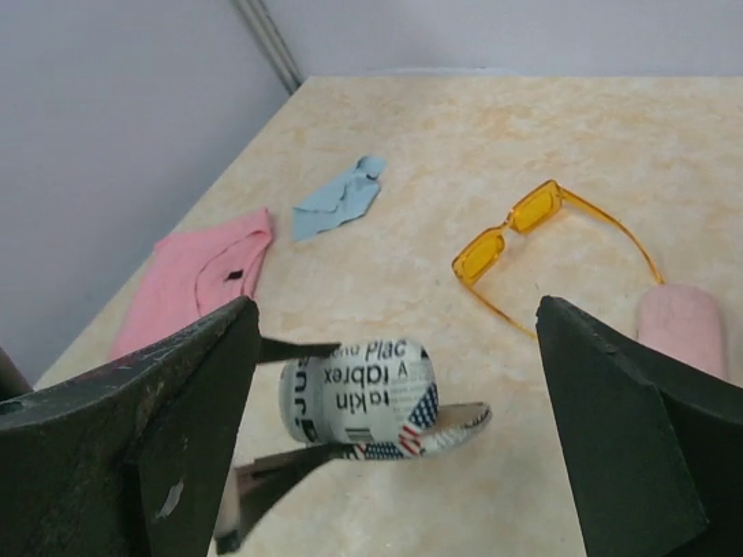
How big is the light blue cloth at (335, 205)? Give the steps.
Real size ≈ 14.3 cm
Edges: (294, 235), (381, 173)
Size in pixels = √((381 − 294)² + (235 − 173)²) = 107 px
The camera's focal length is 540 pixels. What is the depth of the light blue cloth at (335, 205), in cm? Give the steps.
Distance from the camera = focal length × real size / size in pixels = 540 × 14.3 / 107 = 72.2 cm
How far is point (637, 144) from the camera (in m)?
0.61
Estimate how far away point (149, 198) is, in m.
0.84
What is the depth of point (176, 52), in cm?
84.0
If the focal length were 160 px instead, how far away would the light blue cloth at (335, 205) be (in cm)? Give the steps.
Distance from the camera = focal length × real size / size in pixels = 160 × 14.3 / 107 = 21.4 cm
